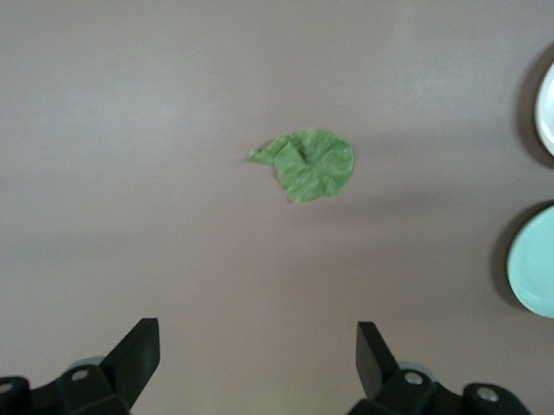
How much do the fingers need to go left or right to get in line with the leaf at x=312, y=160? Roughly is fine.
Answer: right: 6 cm
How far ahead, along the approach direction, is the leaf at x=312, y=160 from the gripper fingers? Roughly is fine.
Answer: 34 cm
